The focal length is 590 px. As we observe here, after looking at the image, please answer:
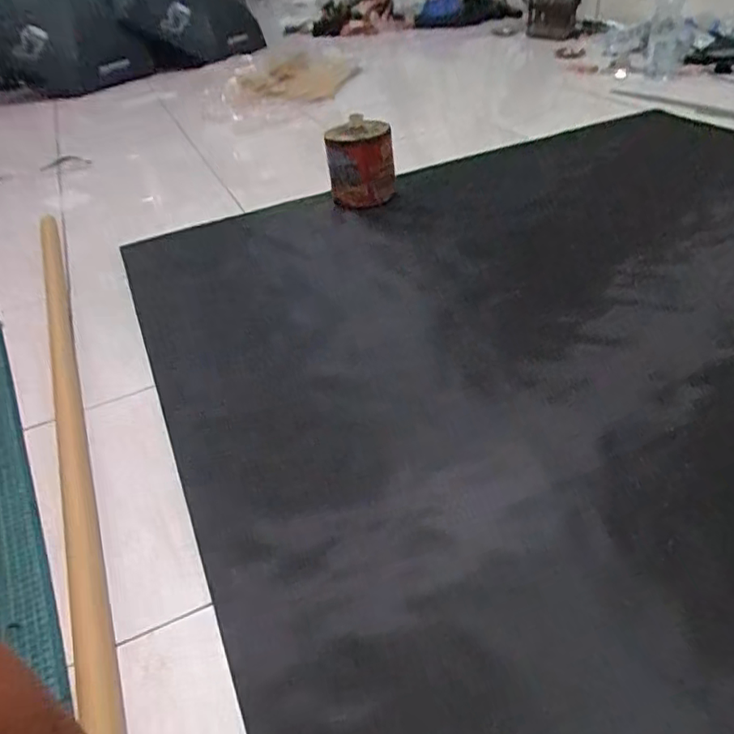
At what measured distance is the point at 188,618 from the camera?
1.911ft

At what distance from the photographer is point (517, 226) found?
113.8 cm

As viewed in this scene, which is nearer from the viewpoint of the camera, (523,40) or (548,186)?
(548,186)

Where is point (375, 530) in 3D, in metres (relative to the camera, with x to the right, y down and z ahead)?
(0.012, 0.224, 0.815)

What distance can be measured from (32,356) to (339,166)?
0.703 m

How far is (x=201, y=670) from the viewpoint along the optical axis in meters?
0.549

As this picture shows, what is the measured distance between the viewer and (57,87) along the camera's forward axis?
2420 mm

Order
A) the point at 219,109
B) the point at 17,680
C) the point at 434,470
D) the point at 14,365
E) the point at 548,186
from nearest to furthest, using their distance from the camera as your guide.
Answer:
1. the point at 17,680
2. the point at 434,470
3. the point at 14,365
4. the point at 548,186
5. the point at 219,109

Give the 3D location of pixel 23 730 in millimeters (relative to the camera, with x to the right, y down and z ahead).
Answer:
(-176, 186, 305)

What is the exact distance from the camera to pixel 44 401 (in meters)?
0.939

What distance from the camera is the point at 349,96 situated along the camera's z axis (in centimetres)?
208.3

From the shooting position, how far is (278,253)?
1284 mm

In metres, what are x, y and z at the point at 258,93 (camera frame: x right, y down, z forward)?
(-0.347, -0.870, 1.894)

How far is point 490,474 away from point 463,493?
0.155ft

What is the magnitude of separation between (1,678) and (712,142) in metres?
1.495

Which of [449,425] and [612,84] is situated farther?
[612,84]

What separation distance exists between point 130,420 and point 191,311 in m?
0.549

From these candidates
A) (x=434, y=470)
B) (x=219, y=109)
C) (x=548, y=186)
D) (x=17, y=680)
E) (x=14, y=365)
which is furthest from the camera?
(x=219, y=109)

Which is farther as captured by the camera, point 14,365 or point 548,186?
point 548,186

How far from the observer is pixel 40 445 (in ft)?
2.748

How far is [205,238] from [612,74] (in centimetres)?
163.6

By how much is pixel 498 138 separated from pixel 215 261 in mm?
1376

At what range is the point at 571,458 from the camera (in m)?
0.844
